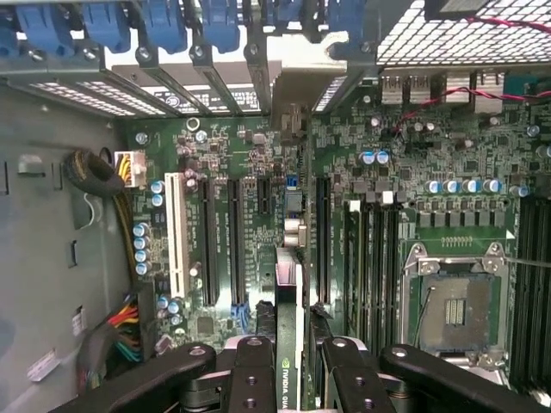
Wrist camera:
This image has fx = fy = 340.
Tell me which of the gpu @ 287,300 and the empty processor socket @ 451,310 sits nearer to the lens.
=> gpu
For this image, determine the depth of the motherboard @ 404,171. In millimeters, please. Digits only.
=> 235
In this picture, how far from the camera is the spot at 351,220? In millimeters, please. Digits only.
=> 236
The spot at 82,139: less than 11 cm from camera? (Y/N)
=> N
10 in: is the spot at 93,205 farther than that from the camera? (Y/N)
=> N
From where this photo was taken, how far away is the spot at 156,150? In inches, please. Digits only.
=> 9.3
